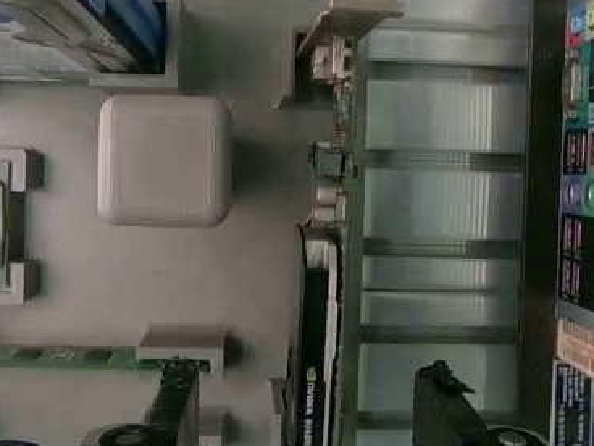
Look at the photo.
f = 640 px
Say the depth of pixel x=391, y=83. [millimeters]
287 mm or so.
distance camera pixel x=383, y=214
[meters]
Depth: 0.291 m.
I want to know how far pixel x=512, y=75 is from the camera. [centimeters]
I'd say 28.9 cm.
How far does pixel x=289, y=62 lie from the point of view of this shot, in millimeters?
Maybe 235 mm.
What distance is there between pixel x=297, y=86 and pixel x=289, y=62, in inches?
approx 0.5 in
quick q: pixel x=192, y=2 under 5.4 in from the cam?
No.
